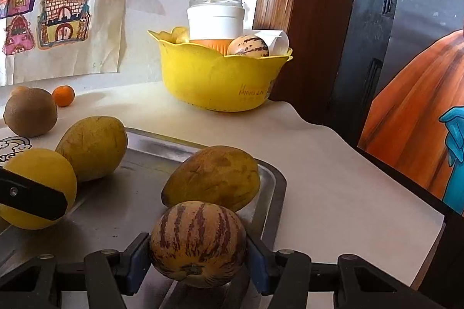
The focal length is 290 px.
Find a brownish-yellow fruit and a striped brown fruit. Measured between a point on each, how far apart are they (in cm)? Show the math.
Brownish-yellow fruit: at (223, 176), depth ≈ 19.5 cm
Striped brown fruit: at (197, 242), depth ≈ 11.9 cm
Gap in the image plane ≈ 3.1 cm
Depth gap = 19.5 − 11.9 = 7.6 cm
Distance = √(gap in the image plane² + depth gap²) = √(3.1² + 7.6²) = 8.2 cm
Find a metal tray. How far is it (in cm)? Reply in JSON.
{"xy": [114, 207], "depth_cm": 22.5}
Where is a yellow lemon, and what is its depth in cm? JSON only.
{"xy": [43, 166], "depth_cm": 17.0}
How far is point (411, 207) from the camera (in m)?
0.273
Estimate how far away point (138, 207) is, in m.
0.228
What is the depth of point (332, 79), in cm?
59.3
